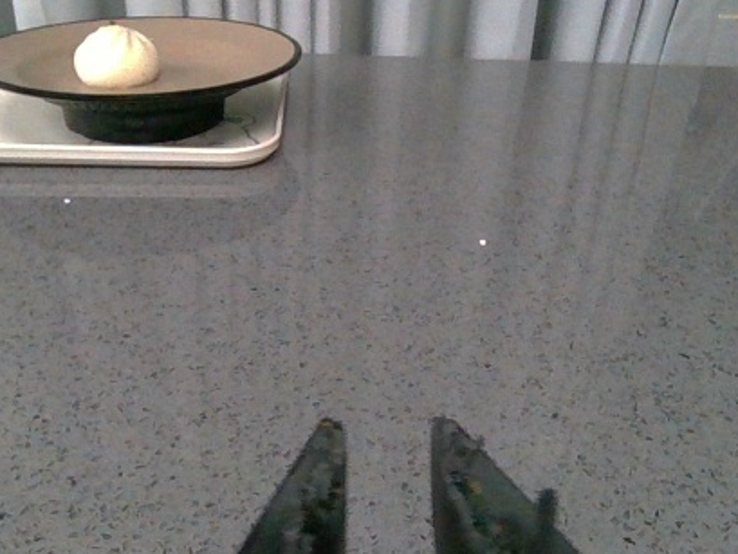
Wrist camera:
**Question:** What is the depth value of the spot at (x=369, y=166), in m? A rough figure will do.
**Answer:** The depth of the spot at (x=369, y=166) is 0.46 m.

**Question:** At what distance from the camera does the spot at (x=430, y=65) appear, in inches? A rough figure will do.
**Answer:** The distance between the lens and the spot at (x=430, y=65) is 27 in.

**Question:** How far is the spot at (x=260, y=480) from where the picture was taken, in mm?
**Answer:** The distance from the camera to the spot at (x=260, y=480) is 226 mm.

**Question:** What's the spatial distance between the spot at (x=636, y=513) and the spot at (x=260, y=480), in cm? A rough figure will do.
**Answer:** From the spot at (x=636, y=513) to the spot at (x=260, y=480) it is 12 cm.

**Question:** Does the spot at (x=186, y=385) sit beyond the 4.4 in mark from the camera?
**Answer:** yes

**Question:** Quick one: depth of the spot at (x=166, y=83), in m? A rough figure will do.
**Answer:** Measured from the camera, the spot at (x=166, y=83) is 0.51 m away.

